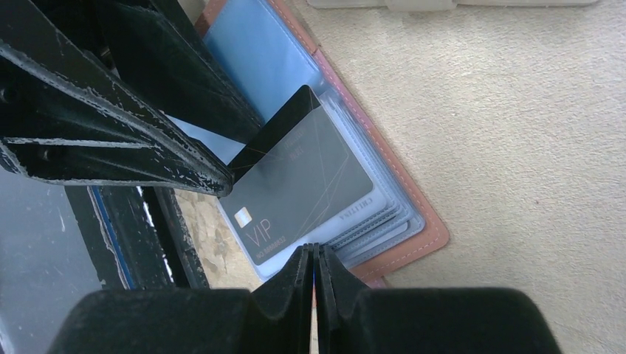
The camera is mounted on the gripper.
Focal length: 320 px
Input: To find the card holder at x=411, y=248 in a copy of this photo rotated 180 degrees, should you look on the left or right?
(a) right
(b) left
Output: b
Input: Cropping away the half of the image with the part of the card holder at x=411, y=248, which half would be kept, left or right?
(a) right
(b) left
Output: b
